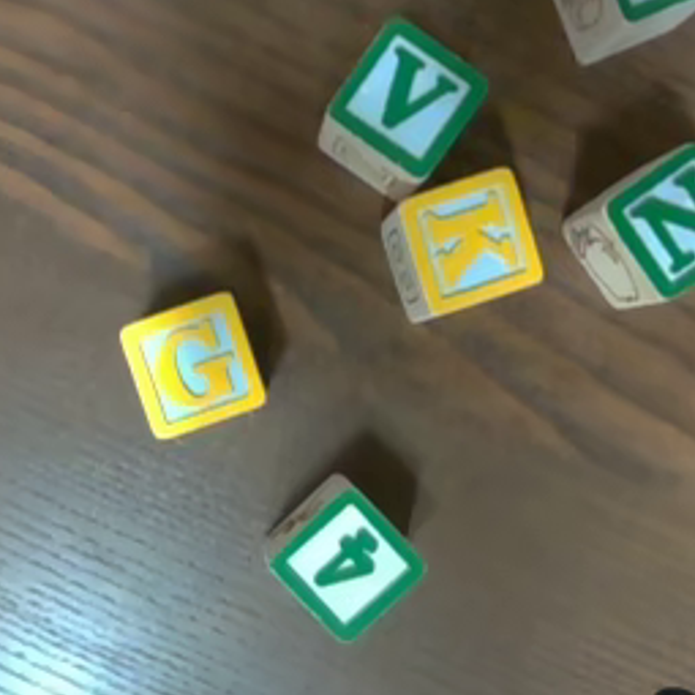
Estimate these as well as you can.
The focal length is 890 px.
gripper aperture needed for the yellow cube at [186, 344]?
3 centimetres
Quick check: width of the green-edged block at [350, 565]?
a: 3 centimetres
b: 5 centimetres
a
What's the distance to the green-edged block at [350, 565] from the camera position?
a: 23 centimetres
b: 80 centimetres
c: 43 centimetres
a
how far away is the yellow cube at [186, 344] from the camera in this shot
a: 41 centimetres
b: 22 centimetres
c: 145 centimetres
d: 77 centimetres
b
